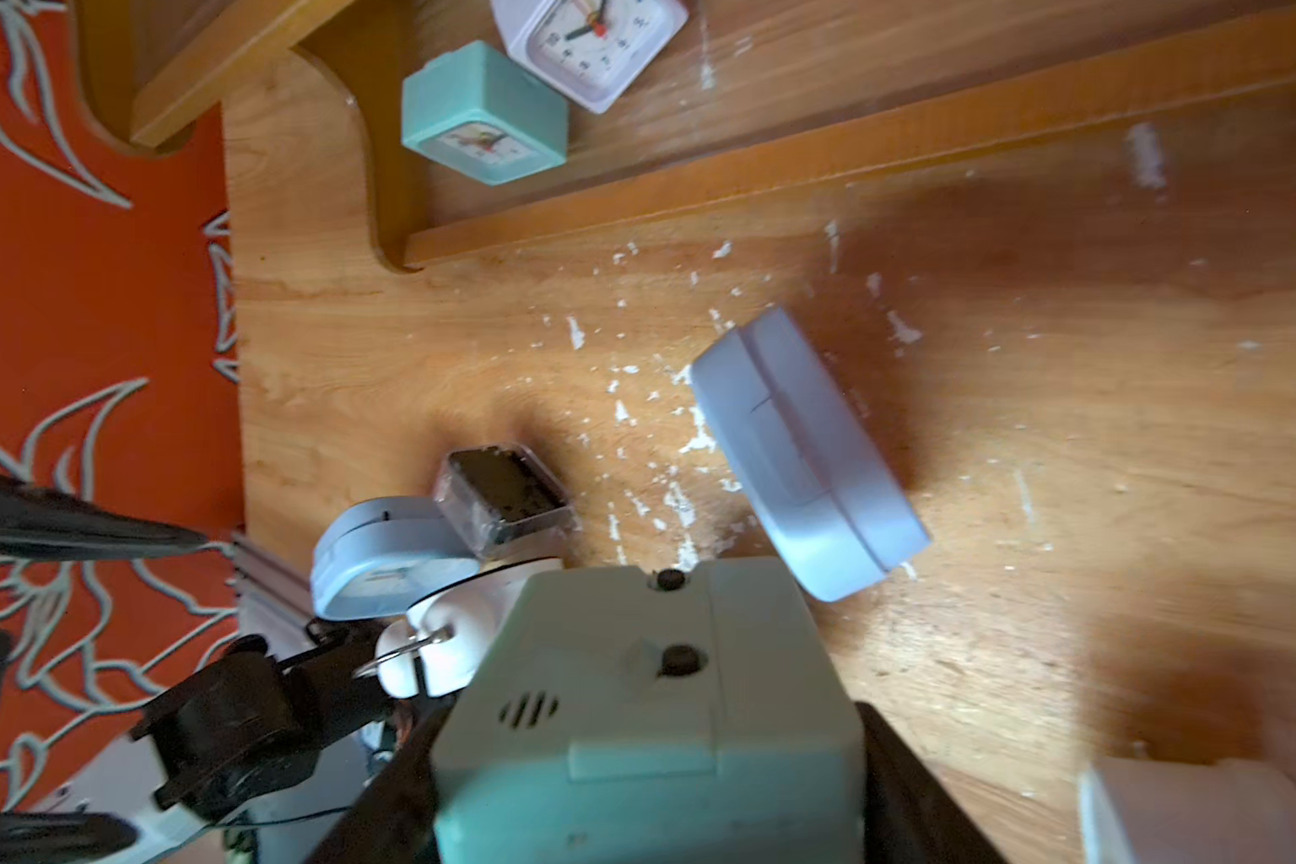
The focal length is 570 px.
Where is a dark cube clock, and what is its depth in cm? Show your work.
Position in the image: (504, 499)
Endpoints: (448, 516), (551, 473)
Apparent size = sqrt((551 - 448)^2 + (516 - 473)^2) = 112 px
Real size ≈ 6.7 cm
Distance = focal length * real size / apparent size = 570 * 6.7 / 112 = 34.1 cm
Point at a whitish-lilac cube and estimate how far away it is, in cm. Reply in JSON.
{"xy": [590, 16], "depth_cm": 23.6}
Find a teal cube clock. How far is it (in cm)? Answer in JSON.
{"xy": [642, 737], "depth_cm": 6.9}
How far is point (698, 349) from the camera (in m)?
0.288
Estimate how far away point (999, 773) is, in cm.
22.7
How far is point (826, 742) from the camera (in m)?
0.068
